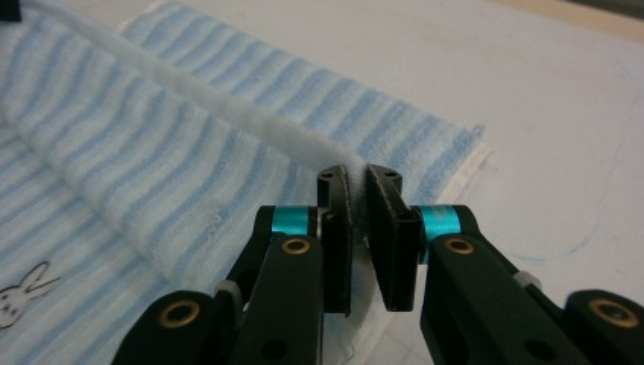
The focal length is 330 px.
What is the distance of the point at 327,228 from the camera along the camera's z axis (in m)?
0.079

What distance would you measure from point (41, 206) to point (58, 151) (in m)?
0.035

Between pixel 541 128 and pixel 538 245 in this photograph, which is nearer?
pixel 538 245

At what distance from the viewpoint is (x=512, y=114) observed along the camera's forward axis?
7.61 inches

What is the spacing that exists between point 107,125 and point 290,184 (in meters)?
0.130

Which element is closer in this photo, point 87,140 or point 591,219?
point 591,219

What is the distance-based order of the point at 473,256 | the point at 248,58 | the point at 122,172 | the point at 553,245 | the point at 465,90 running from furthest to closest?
the point at 248,58 > the point at 465,90 > the point at 122,172 > the point at 553,245 > the point at 473,256

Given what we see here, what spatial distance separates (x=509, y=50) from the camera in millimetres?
228

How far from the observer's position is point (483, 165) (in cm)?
17.4

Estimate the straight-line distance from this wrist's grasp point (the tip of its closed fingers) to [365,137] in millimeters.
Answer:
84

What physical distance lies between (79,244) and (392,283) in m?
0.153

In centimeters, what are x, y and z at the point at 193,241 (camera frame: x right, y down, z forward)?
(-5.7, 2.6, 14.6)

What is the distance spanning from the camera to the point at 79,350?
0.384ft

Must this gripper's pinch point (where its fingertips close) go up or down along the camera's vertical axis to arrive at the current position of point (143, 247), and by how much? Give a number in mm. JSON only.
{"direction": "down", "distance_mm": 23}

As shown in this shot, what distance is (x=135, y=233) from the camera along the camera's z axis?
15.3cm

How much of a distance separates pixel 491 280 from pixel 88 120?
0.230 m

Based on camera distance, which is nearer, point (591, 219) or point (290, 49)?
point (591, 219)

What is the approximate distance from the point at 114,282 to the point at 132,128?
93 mm

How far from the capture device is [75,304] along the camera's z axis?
132 millimetres

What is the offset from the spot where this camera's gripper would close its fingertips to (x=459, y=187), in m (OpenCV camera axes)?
(0.061, -0.004, 0.054)

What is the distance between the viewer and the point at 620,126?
0.184 metres

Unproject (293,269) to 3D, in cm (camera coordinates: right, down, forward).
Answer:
(-0.5, 1.6, 6.0)

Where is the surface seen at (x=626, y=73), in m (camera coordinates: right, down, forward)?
(0.194, -0.069, 0.209)

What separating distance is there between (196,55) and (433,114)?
0.569 feet

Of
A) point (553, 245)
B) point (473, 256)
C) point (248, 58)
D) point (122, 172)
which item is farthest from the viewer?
point (248, 58)

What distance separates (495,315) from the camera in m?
0.051

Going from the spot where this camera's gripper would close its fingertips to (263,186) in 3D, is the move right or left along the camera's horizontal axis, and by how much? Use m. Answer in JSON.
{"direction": "left", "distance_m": 0.037}
